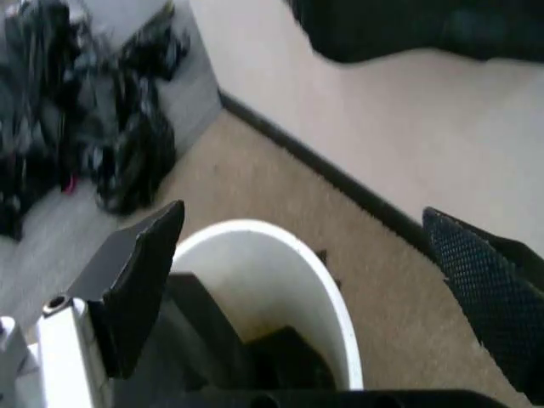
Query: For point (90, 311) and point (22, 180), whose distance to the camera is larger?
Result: point (22, 180)
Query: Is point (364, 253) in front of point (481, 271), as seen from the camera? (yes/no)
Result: no
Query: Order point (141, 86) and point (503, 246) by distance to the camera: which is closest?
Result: point (503, 246)
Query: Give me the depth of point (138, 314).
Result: approximately 3.2 inches
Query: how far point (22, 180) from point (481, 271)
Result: approximately 46.1 inches
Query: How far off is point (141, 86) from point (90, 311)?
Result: approximately 36.9 inches
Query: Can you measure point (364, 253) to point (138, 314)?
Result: approximately 20.9 inches
